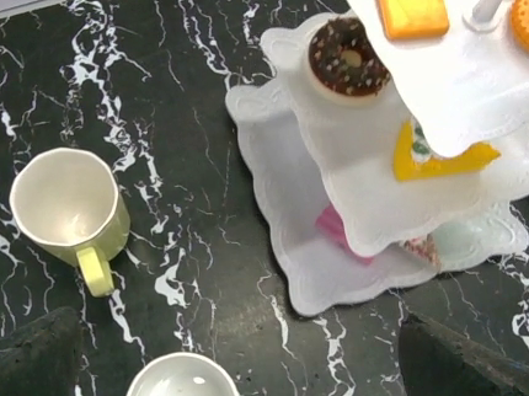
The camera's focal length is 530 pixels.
Does hugging the right side of the frame give less or more clearance from the yellow-green mug than hugging the left side? Answer in JSON.
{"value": "more"}
To separate the yellow-green mug from the gripper, is it good advice to move the yellow-green mug toward the camera image's left? Answer in JSON.
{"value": "yes"}
